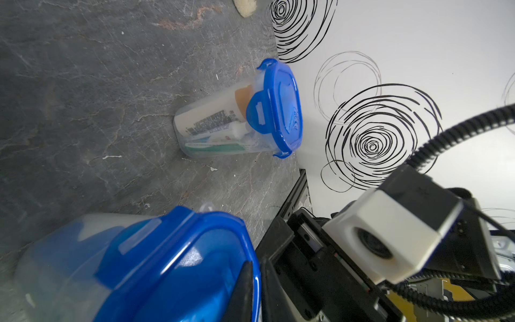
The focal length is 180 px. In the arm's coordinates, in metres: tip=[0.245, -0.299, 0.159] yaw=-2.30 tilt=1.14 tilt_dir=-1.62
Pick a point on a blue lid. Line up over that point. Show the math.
Blue lid: pixel (274, 114)
Where the gripper would land: (248, 263)
Offset right in the image ≈ 0.047 m
Offset up in the image ≈ 0.097 m
Image right, in the arm's axes = (cos(yaw), sin(yaw)) = (cos(-2.30), sin(-2.30)) = (-0.666, -0.746)
Image up, in the arm's axes = (-sin(yaw), cos(yaw)) = (0.746, -0.666)
Move = offset right · image right + offset up · image up = 0.047 · (-0.666, -0.746) + 0.097 · (0.746, -0.666) = (0.041, -0.100) m
New position = tip + move = (0.245, -0.299) + (0.041, -0.100) = (0.286, -0.399) m
Length of the move = √(0.041² + (-0.100)²) = 0.108 m
Lined up to begin with (within 0.02 m)? 0.108 ≥ 0.02, so no
